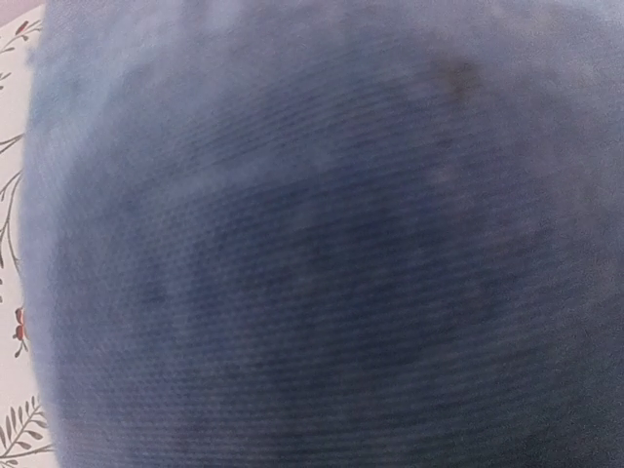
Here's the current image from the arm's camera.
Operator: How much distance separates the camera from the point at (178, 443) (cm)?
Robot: roughly 6.1 centimetres
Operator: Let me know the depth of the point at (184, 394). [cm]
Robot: roughly 6.2 centimetres
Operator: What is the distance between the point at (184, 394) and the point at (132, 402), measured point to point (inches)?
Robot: roughly 0.7 inches
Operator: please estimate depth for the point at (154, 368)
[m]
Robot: roughly 0.065 metres
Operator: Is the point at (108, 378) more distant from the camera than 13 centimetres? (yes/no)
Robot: no
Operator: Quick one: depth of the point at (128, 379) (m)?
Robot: roughly 0.067 metres
